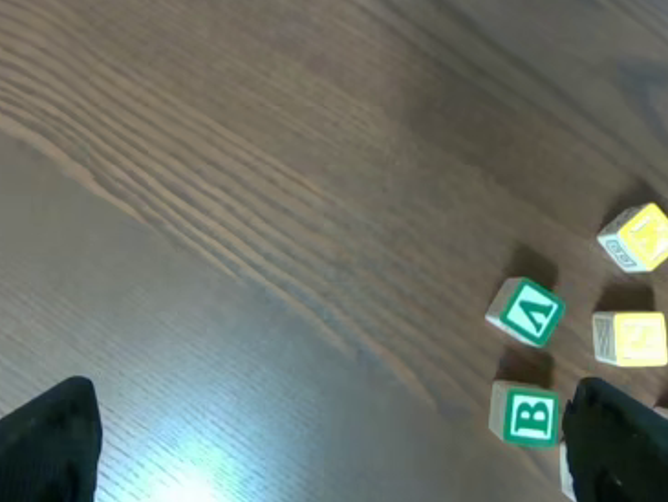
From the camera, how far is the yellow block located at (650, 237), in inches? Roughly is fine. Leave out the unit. 14
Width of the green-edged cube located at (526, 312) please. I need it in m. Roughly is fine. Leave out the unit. 0.04
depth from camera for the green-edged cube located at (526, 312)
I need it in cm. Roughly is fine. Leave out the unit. 34
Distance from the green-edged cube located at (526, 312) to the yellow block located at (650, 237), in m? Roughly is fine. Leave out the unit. 0.09
